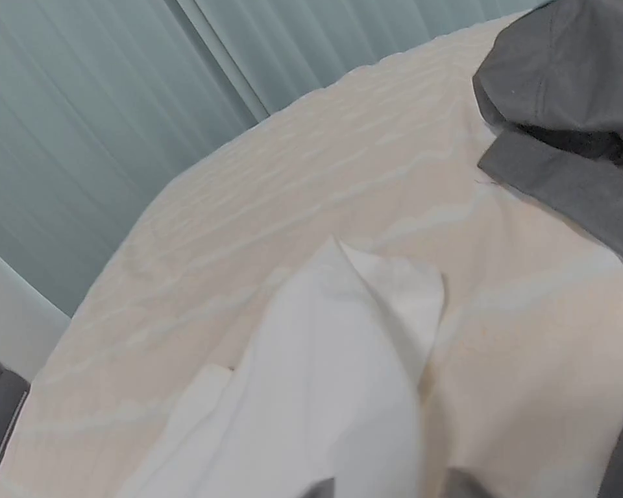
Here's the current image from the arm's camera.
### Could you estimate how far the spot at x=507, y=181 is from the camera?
157 millimeters

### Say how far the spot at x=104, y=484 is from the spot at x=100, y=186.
1499 millimeters

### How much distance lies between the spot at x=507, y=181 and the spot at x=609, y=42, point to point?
90 millimeters

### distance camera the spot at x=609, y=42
111 millimeters

